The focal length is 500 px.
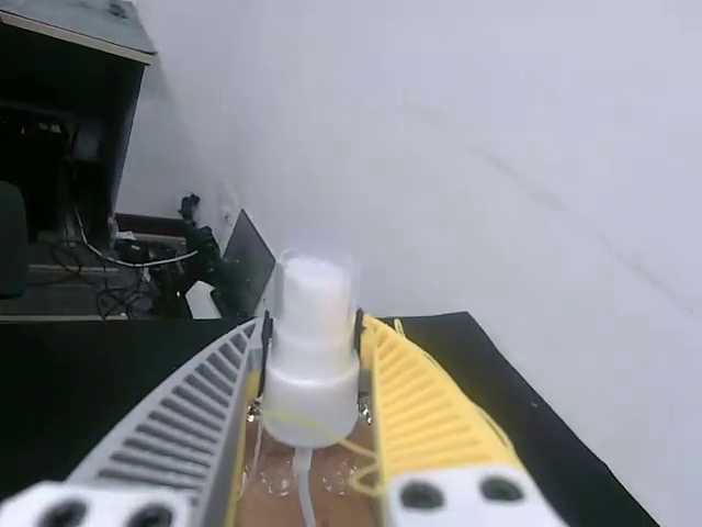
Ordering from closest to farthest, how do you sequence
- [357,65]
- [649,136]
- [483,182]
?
[649,136] → [483,182] → [357,65]

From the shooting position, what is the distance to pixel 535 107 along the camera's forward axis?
0.51 m

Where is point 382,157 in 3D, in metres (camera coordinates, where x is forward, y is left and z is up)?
(0.697, -0.062, 0.138)

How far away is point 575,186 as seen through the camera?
47.3 centimetres

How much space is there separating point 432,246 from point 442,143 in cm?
12.6

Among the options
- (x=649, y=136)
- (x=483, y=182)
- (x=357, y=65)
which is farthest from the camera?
(x=357, y=65)

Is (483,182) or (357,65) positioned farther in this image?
(357,65)

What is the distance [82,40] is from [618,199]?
1.66m

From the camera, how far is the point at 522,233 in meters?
0.52

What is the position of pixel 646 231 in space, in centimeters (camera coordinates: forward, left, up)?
(42.2, -26.0, 2.1)

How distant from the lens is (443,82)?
1.998 feet

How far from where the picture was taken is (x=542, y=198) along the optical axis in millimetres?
499

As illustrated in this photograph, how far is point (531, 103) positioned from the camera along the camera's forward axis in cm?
51.1

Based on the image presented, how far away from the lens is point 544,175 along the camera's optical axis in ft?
1.64

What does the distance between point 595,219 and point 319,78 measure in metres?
0.53

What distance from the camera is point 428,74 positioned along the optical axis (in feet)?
2.06

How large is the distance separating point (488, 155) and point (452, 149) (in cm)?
5.4

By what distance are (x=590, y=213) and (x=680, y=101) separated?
11.3cm

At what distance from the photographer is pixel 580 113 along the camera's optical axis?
0.47 metres

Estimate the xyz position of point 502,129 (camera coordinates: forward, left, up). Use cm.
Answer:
(53.9, -17.8, 13.7)

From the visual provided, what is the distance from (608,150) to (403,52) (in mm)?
322

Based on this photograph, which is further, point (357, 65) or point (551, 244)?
point (357, 65)

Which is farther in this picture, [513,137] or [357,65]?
[357,65]
